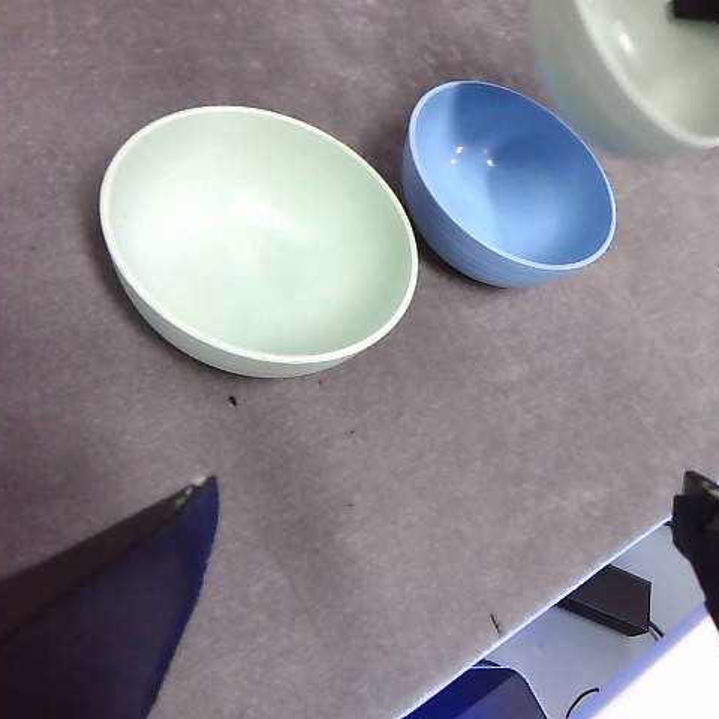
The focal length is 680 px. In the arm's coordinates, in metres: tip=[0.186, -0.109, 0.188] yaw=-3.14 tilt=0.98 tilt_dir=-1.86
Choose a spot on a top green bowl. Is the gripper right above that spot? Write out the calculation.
Top green bowl: at (261, 246)
Going straight down, the gripper lands at: (265, 671)
Offset right in the picture: about -0.033 m
Offset up in the picture: about 0.201 m
Picture right, in the arm's axes = (cos(yaw), sin(yaw)) = (cos(-3.14), sin(-3.14)) = (-1.000, -0.002)
Picture up, in the arm's axes = (-sin(yaw), cos(yaw)) = (0.002, -1.000)
Move = offset right * picture right + offset up * picture up = -0.033 * (-1.000, -0.002) + 0.201 * (0.002, -1.000) = (0.033, -0.201) m
Target = tip + move = (0.186, -0.109) + (0.033, -0.201) = (0.219, -0.310) m
Distance to move = sqrt(0.033^2 + (-0.201)^2) = 0.204 m
Lined up (within 0.02 m)? 0.204 >= 0.02, so no
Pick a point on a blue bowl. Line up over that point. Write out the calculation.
Blue bowl: at (507, 190)
Going straight down, the gripper lands at: (265, 671)
Offset right in the picture: about 0.116 m
Offset up in the picture: about 0.301 m
Picture right, in the arm's axes = (cos(yaw), sin(yaw)) = (cos(-3.14), sin(-3.14)) = (-1.000, -0.002)
Picture up, in the arm's axes = (-sin(yaw), cos(yaw)) = (0.002, -1.000)
Move = offset right * picture right + offset up * picture up = 0.116 * (-1.000, -0.002) + 0.301 * (0.002, -1.000) = (-0.115, -0.301) m
Target = tip + move = (0.186, -0.109) + (-0.115, -0.301) = (0.071, -0.410) m
Distance to move = sqrt((-0.115)^2 + (-0.301)^2) = 0.322 m
Lined up before moving (within 0.02 m)? 0.322 >= 0.02, so no
